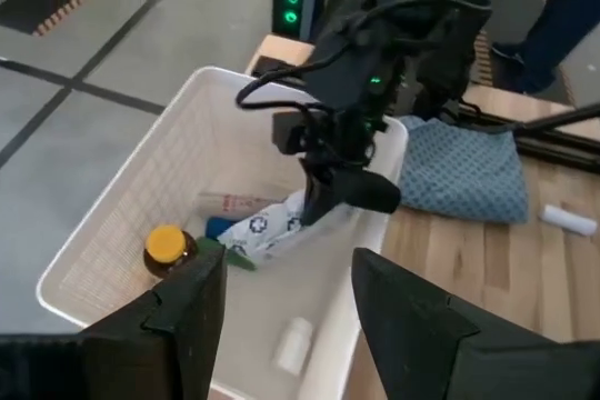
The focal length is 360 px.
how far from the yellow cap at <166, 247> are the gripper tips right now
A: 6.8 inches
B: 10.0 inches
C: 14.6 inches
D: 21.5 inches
C
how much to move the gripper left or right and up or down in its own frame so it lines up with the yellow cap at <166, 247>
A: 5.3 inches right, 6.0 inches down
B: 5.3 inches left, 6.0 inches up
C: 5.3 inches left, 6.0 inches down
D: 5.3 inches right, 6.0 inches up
C
